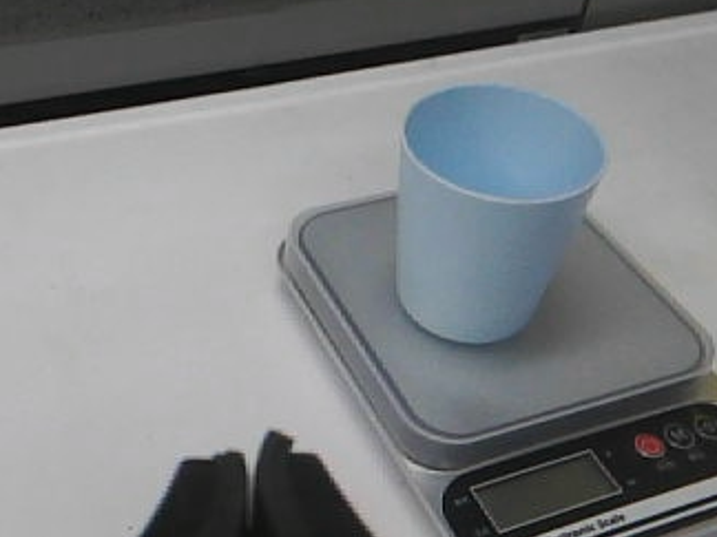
Question: Where in the image can you see a scale?
Answer: 647,374

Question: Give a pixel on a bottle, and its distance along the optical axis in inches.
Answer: not in frame

